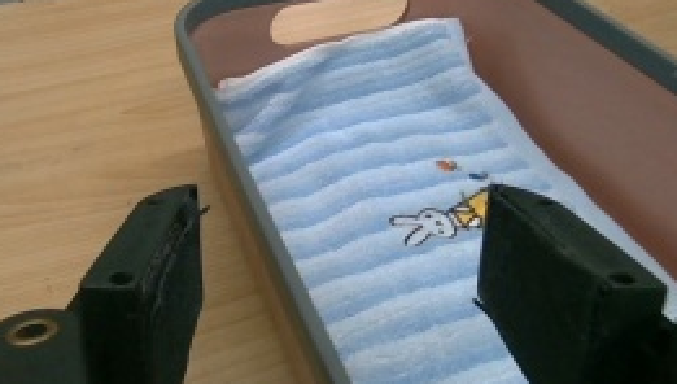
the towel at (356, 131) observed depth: 306 millimetres
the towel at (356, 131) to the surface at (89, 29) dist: 244 millimetres
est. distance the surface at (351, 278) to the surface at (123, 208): 131 millimetres
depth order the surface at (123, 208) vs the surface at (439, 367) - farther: the surface at (123, 208)
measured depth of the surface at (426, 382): 208 millimetres
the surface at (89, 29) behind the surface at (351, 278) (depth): 175 millimetres
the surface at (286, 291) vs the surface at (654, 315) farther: the surface at (286, 291)
